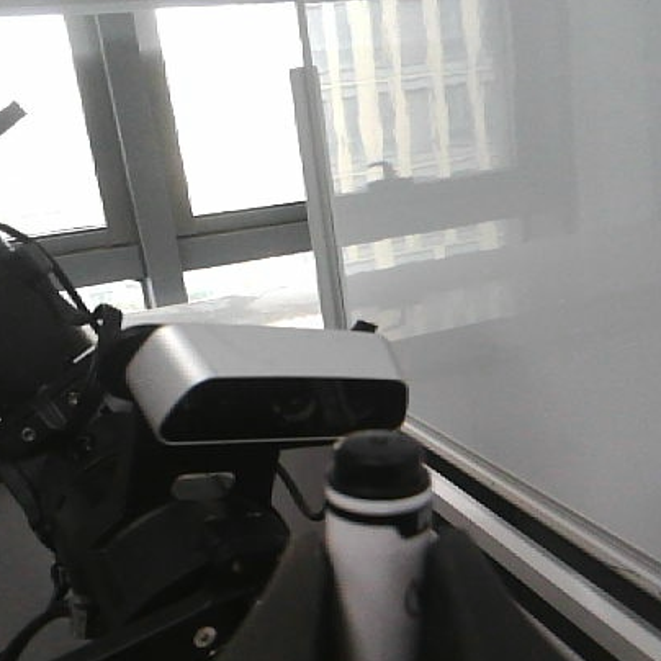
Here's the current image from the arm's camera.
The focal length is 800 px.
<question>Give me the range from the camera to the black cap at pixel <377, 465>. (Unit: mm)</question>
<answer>about 107 millimeters</answer>
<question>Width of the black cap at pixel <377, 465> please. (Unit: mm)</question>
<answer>about 13 millimeters</answer>
